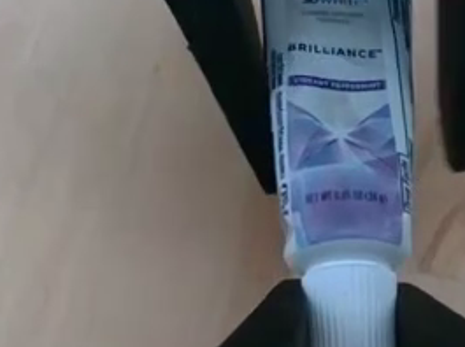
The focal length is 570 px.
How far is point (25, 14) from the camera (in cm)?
17.7
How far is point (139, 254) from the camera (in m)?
0.144
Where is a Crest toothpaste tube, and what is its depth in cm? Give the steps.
Position in the image: (339, 121)
Endpoints: (273, 154), (410, 152)
Span in the image = √((410 - 273)² + (154 - 152)²) = 137 px
Physical span ≈ 2.5 cm
Distance from the camera = focal length · physical span / span in the image = 570 · 2.5 / 137 = 10.4 cm
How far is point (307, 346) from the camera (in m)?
0.090
